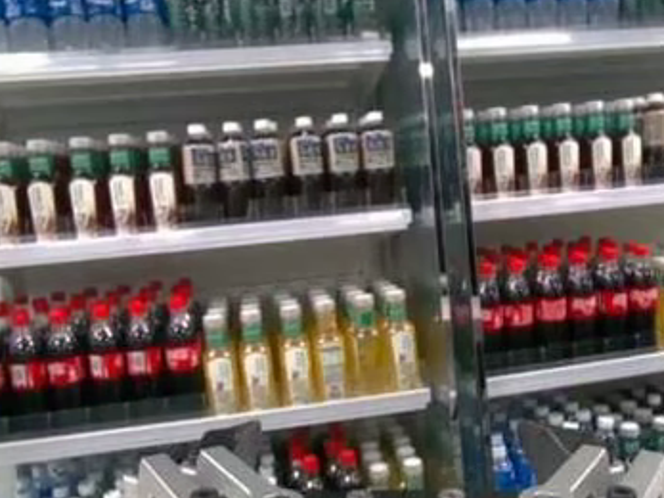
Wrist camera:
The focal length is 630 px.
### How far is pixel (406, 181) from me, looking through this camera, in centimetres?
129 cm.

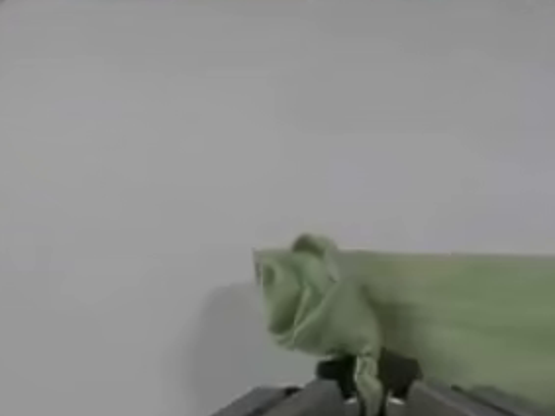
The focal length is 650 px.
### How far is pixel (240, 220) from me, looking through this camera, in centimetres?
31 cm.

